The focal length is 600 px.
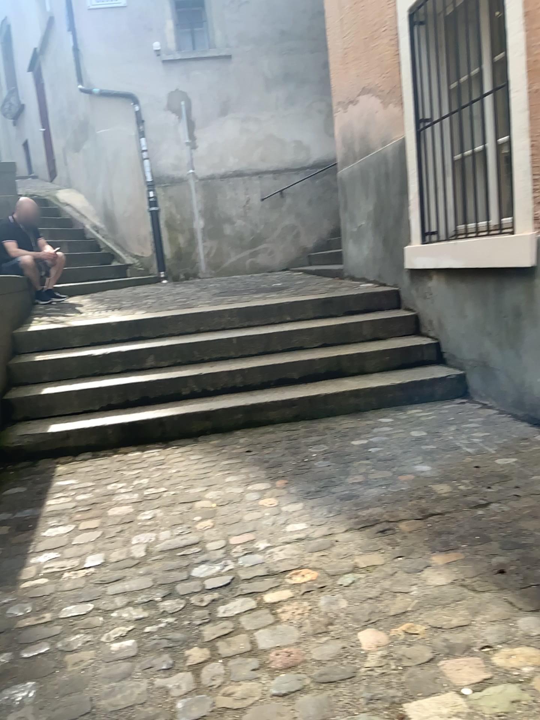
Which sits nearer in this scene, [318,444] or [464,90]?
[318,444]

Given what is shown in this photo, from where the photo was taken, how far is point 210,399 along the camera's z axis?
351 cm

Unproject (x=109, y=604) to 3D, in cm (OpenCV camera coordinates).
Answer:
(-46, 73, 173)

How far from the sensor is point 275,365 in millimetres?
3816

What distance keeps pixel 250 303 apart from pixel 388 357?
1119 millimetres

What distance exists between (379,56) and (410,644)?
3.78 meters

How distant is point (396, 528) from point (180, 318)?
260 centimetres

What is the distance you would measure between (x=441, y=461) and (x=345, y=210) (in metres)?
2.75

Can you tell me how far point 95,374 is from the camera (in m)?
3.73

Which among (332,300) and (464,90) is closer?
(464,90)

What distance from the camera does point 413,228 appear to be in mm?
4020

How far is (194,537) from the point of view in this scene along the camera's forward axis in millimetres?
2119

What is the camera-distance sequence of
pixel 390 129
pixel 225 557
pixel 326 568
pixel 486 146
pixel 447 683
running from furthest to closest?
pixel 390 129, pixel 486 146, pixel 225 557, pixel 326 568, pixel 447 683

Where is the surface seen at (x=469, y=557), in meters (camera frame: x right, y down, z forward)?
(0.60, 0.61, 1.79)

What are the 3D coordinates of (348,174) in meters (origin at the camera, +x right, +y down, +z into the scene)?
(0.62, -1.37, 4.64)

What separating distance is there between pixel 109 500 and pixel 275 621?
1.17 m

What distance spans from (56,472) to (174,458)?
572mm

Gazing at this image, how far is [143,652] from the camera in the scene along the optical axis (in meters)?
1.50

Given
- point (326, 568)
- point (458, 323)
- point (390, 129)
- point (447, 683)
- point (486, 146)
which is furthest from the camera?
point (390, 129)

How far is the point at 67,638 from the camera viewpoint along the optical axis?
5.22ft

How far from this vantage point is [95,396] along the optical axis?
354 cm

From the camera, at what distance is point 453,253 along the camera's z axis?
3.32m

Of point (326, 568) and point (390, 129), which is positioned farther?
point (390, 129)
